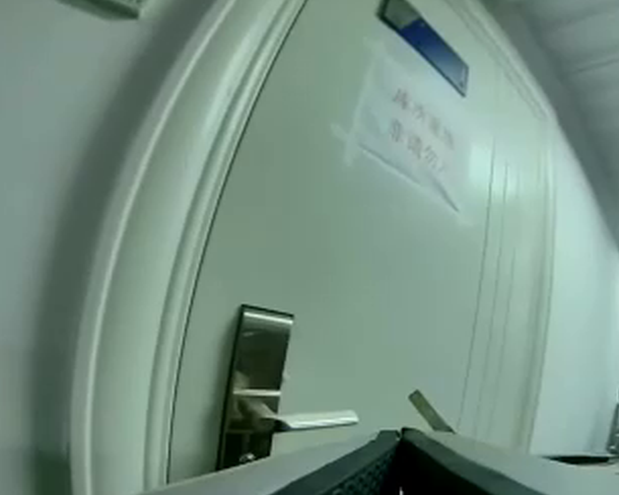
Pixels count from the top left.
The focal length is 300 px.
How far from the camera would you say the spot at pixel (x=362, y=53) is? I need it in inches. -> Close to 20.2 inches.
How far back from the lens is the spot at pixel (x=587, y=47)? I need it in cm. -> Roughly 97.1 centimetres.
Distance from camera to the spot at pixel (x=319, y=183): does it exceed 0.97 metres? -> No
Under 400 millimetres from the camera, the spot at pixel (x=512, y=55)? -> No
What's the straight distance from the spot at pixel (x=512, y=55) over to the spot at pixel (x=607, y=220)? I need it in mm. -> The distance is about 1699 millimetres.
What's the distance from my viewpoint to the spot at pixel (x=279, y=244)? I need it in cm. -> Roughly 41.4 centimetres.
